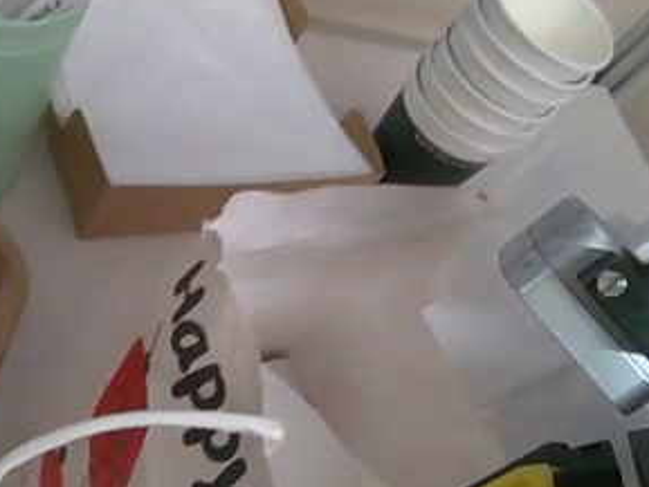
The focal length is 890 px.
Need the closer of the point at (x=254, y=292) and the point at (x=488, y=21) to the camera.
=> the point at (x=254, y=292)
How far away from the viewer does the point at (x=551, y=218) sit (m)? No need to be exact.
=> approx. 0.20 m
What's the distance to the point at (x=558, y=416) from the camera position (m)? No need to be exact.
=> approx. 0.30 m
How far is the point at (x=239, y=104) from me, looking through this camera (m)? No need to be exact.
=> approx. 0.60 m
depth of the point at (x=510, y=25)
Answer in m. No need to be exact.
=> approx. 0.53 m
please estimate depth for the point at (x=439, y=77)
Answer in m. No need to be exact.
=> approx. 0.58 m
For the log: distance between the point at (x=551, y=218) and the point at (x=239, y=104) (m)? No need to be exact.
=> approx. 0.42 m
